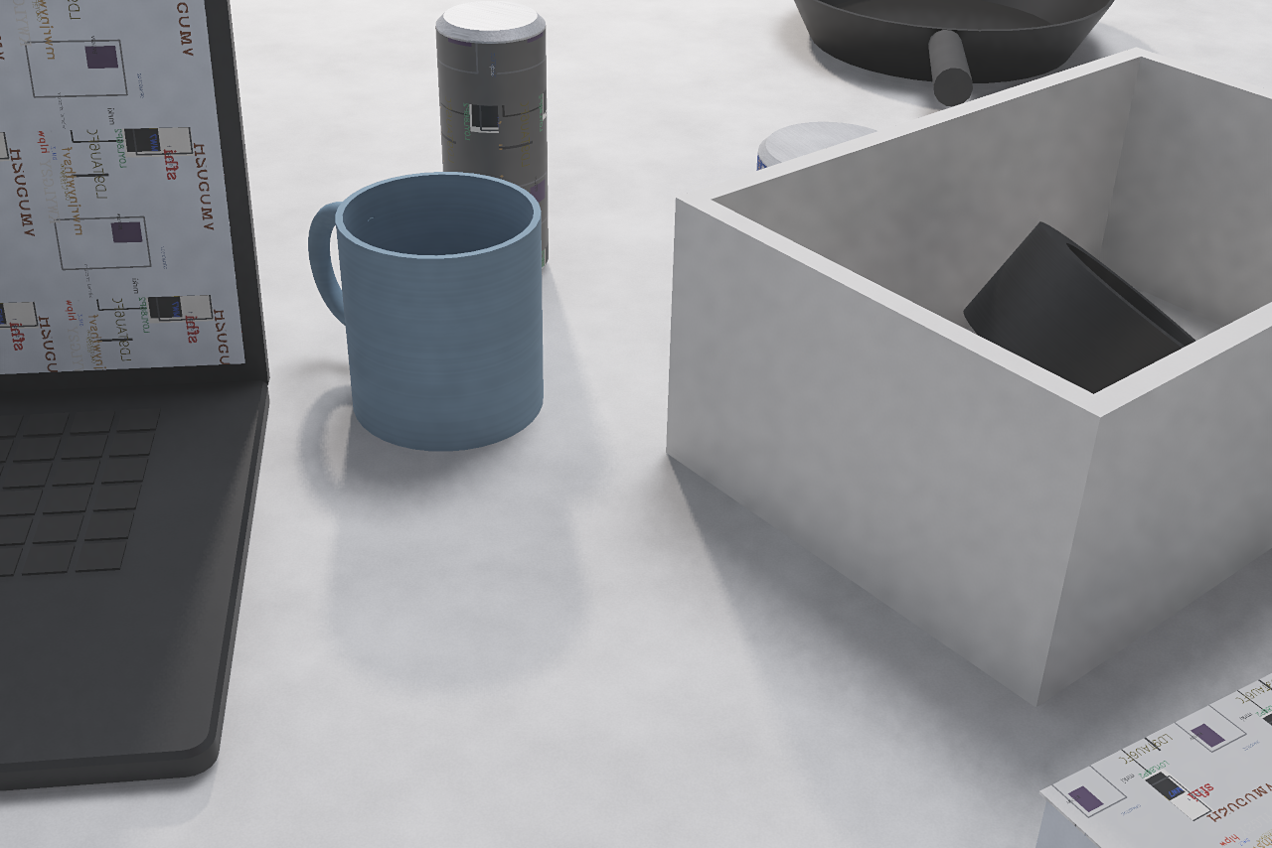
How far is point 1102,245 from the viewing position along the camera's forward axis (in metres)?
0.798

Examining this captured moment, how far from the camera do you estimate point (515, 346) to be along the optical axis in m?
0.644

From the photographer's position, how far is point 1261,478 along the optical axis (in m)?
0.569

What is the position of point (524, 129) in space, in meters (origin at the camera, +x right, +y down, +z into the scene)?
(-0.054, -0.143, 0.740)

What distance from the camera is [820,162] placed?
24.58 inches

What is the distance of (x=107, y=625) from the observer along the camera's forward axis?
21.14 inches

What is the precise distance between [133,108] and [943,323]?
1.119 feet

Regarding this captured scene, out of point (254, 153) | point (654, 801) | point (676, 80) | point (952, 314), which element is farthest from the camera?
point (676, 80)

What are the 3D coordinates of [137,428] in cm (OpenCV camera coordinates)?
(-21.0, 0.2, 64.1)

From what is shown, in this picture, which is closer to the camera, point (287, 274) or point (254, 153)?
point (287, 274)

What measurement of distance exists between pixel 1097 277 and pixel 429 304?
10.43 inches

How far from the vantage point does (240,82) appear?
1021mm

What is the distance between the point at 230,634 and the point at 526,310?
0.188 m

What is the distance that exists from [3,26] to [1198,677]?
20.41 inches

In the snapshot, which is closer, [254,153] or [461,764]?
[461,764]

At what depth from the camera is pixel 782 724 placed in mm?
519

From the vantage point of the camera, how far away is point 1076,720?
0.524m
